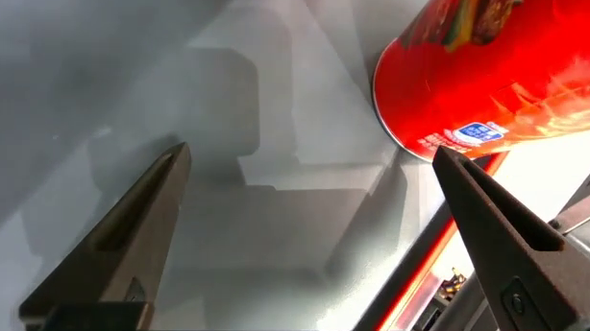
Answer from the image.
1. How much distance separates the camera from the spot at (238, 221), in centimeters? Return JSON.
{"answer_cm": 13.9}
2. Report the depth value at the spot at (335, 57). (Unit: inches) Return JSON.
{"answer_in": 6.1}
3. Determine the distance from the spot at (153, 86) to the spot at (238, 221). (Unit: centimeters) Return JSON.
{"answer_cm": 7.3}
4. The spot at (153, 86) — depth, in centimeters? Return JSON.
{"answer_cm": 14.5}
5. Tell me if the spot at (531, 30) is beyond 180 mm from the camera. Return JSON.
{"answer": false}
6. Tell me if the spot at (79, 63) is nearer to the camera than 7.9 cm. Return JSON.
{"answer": false}
